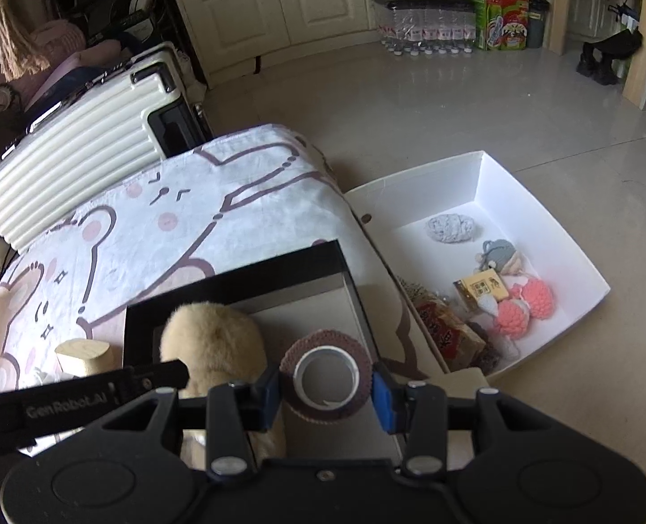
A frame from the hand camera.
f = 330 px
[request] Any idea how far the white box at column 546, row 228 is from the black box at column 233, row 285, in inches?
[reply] 16.8
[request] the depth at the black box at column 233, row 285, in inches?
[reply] 10.9
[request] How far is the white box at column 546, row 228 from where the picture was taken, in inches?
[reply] 15.9
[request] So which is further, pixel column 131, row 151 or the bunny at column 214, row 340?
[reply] pixel column 131, row 151
